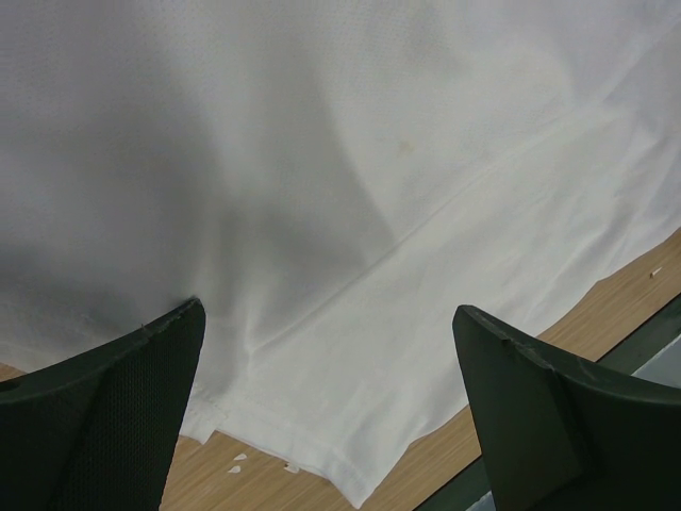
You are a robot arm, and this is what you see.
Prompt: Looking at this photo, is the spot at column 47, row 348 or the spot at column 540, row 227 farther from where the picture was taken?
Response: spot at column 540, row 227

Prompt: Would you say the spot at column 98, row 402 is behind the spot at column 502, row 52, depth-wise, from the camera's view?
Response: no

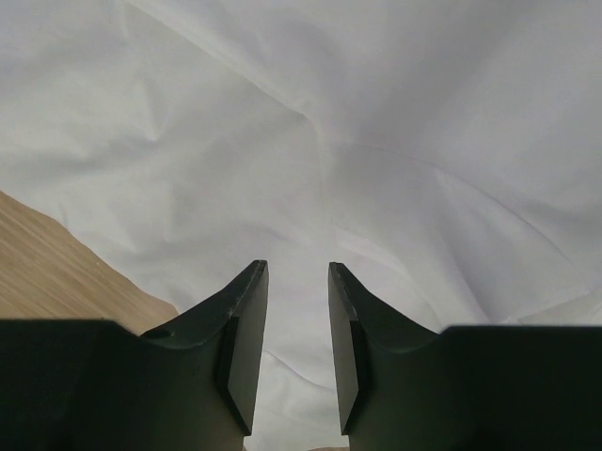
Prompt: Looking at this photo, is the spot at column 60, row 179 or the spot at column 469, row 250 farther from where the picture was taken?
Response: spot at column 60, row 179

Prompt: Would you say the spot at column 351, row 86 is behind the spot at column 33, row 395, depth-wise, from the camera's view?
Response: yes

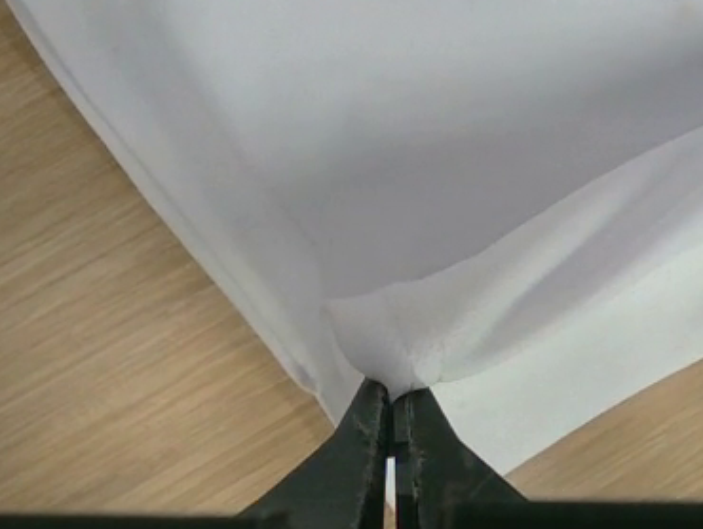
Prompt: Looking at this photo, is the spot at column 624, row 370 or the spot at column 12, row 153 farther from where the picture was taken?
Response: spot at column 624, row 370

